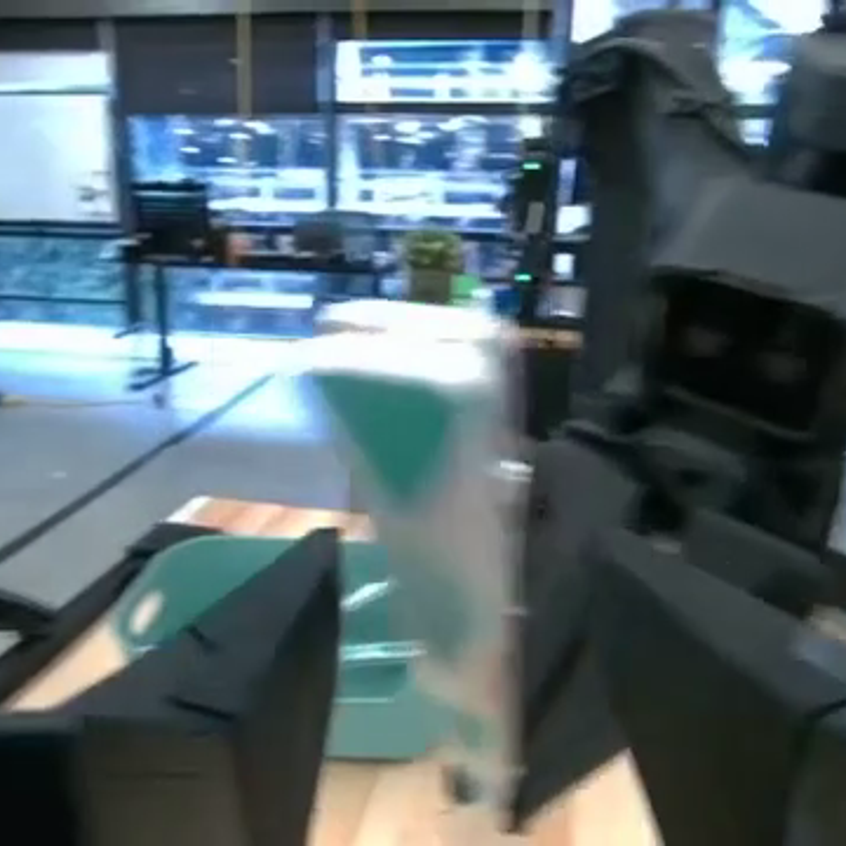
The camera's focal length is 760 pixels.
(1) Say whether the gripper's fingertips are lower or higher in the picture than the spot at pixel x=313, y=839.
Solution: The gripper's fingertips are higher in the picture.
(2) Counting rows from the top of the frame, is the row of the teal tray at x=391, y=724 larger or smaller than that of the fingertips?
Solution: The row number is larger for the teal tray at x=391, y=724.
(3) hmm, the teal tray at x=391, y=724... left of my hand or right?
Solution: Should be left.
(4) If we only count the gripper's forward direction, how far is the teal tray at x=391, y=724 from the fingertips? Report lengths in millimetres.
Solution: Looks like 245mm.
